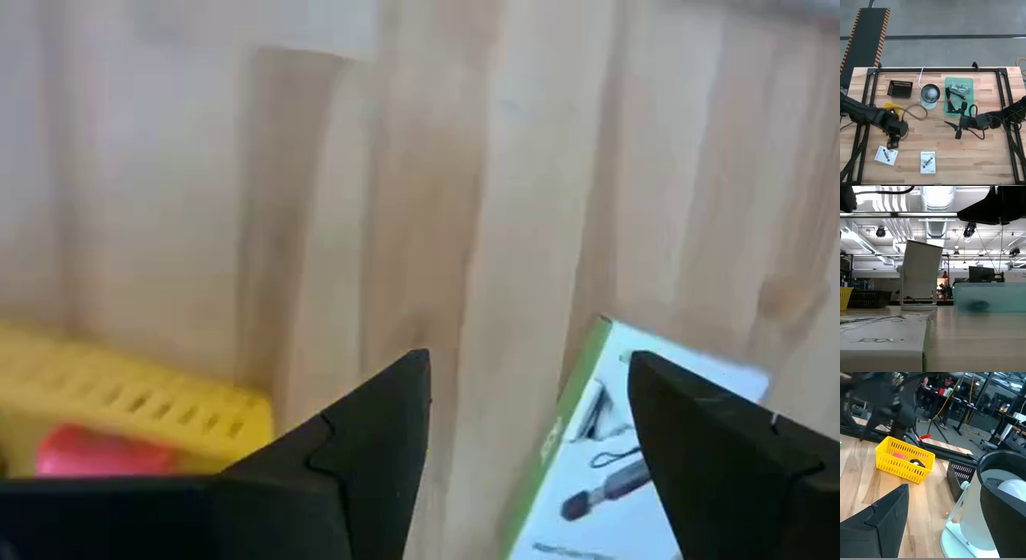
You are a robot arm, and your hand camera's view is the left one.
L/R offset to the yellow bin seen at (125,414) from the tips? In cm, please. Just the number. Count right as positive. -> -14.3
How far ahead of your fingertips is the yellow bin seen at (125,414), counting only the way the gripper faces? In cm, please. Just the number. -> 5.8
